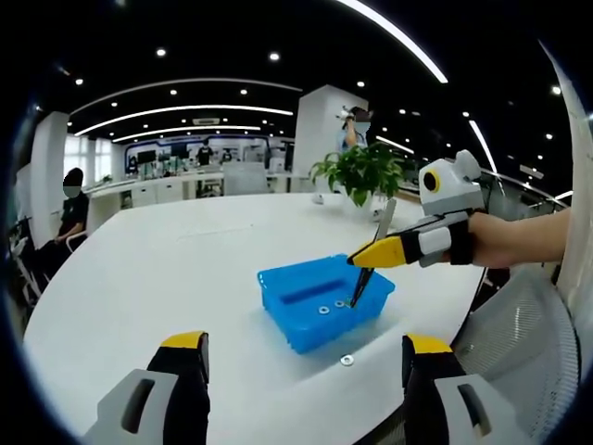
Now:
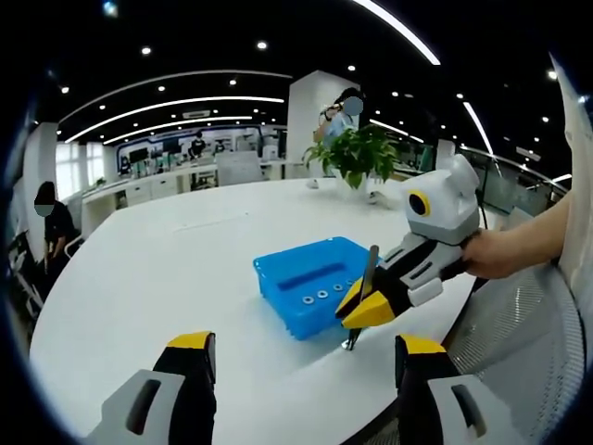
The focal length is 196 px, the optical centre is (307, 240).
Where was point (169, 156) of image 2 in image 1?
[176, 160]
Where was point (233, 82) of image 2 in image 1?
[244, 91]
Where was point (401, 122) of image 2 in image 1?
[407, 140]
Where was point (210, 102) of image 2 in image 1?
[220, 110]
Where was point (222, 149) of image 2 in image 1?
[230, 158]
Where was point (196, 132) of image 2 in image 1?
[205, 139]
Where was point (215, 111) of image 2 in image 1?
[224, 120]
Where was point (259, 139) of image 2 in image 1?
[267, 151]
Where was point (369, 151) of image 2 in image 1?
[375, 169]
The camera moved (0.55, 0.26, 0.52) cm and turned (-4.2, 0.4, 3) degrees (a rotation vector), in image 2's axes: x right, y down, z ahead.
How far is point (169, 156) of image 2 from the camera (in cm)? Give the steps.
Same point in image 1: (176, 160)
Lens distortion: too large to triangulate
Depth by eye ≈ 369.6 cm
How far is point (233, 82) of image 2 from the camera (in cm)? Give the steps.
Same point in image 1: (244, 91)
Lens distortion: too large to triangulate
Depth by eye ≈ 266.4 cm
